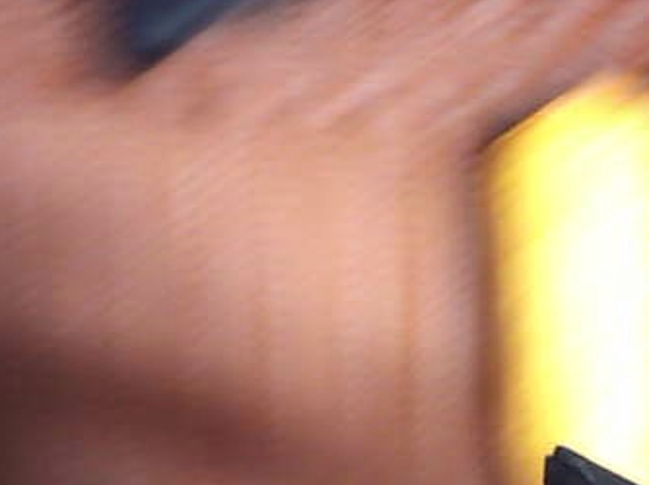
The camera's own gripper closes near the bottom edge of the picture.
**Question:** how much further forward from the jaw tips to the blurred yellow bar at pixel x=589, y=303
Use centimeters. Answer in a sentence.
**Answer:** In the gripper's forward direction, the gap from the tips to the blurred yellow bar at pixel x=589, y=303 measures 10.6 cm.

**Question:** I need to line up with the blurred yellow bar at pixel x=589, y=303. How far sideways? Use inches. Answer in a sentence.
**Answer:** Relative to the jaws, the side-to-side position of the blurred yellow bar at pixel x=589, y=303 is 3.5 in to the right.

